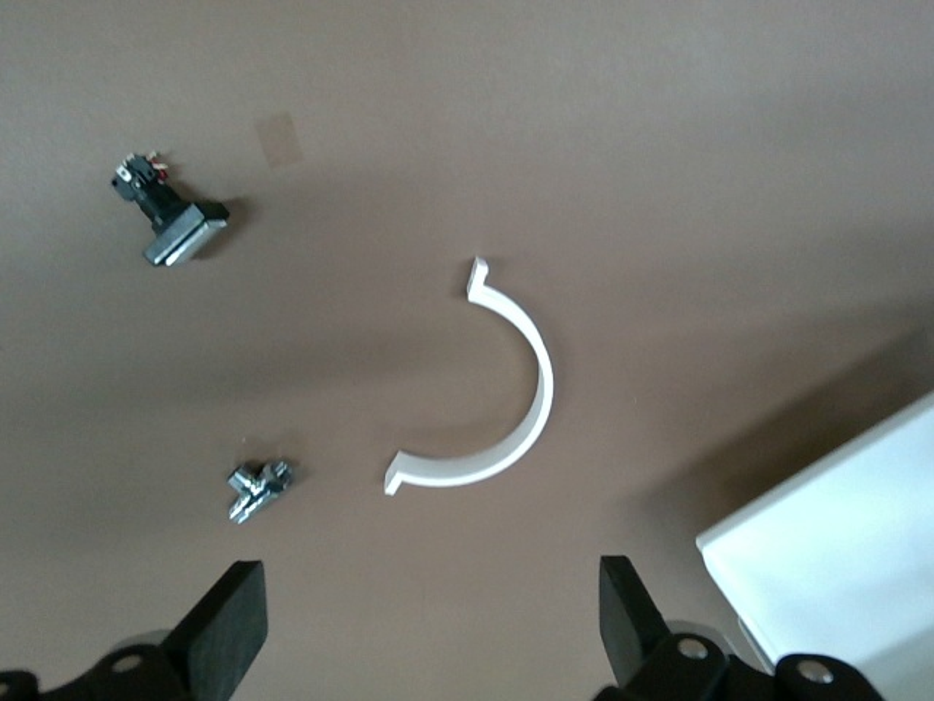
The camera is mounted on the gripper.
Operator: How far from the tips of my gripper is the white curved handle seen at [410, 468]? Roughly is fine.
Robot: about 28 cm
